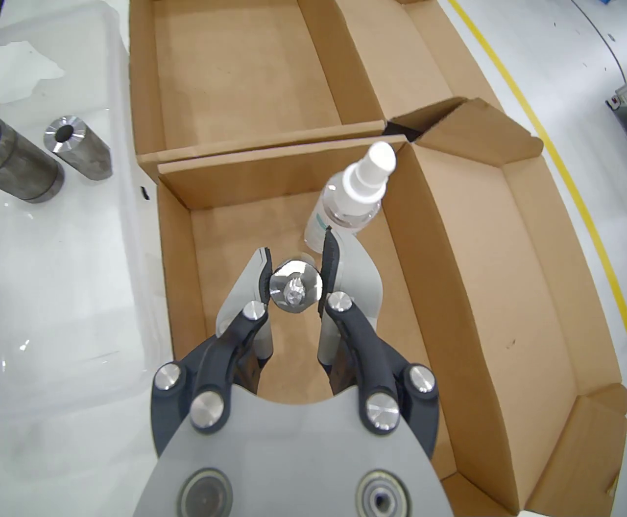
Q: What distance separates the spot at (x=475, y=375) from the camera in cm? Tell me briefly.
A: Approximately 18.6 cm.
Q: What's the range from the camera to the spot at (x=118, y=126) in cm? Tell me briefly.
A: Around 15.0 cm.
Q: Estimate the distance from the camera to the spot at (x=218, y=114). I need it in cm. Tell me briefly.
A: 26.7 cm, roughly.
Q: How far away does the spot at (x=445, y=332) sit from the point where this was shot in cm? Tell me briefly.
A: I'd say 21.2 cm.
Q: I'd like the distance from the camera to the spot at (x=513, y=177). I need it in cm. Tell me briefly.
A: The depth is 30.5 cm.
Q: The spot at (x=504, y=25) is how far from the camera in cm? Tell me briefly.
A: Roughly 146.8 cm.
Q: What depth would a depth sensor at the camera report for the spot at (x=278, y=378) in cm? Tell me briefly.
A: 21.4 cm or so.
